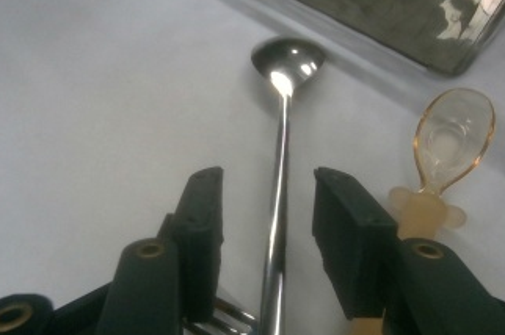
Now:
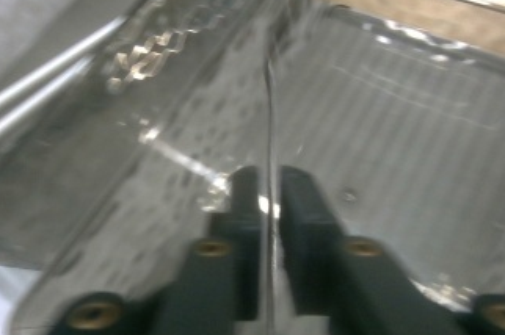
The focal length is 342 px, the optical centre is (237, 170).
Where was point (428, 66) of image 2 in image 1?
out of view
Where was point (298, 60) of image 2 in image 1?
out of view
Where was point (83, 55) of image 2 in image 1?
out of view
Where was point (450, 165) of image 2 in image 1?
out of view
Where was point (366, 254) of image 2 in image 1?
on the gripper
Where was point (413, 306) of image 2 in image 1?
on the gripper
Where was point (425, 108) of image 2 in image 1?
out of view
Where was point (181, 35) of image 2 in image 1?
out of view
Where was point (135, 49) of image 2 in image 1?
out of view
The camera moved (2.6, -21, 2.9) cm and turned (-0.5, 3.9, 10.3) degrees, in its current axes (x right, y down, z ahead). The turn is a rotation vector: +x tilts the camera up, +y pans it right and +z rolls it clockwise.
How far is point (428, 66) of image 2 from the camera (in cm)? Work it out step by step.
Same point in image 1: out of view, so can't triangulate
Depth by eye: about 21.7 cm
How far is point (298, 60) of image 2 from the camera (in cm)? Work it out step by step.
Same point in image 1: out of view, so can't triangulate
Depth by eye: about 23.1 cm
